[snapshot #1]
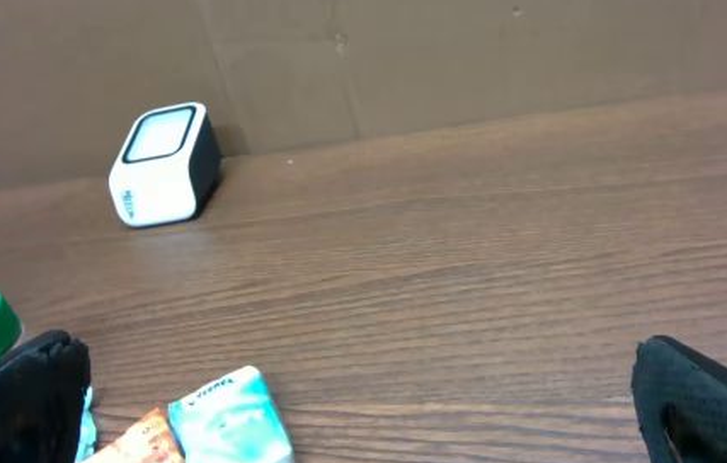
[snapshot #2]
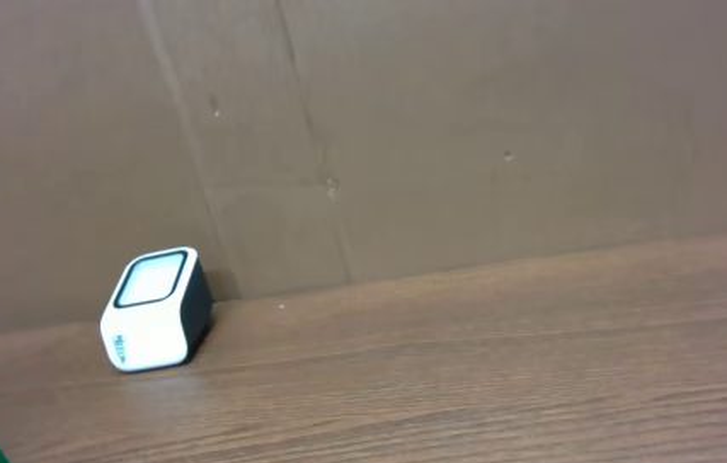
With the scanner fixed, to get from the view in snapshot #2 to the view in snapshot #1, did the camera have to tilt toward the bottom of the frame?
Yes
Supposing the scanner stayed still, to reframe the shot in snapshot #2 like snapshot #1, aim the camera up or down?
Down
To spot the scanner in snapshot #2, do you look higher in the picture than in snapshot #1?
No
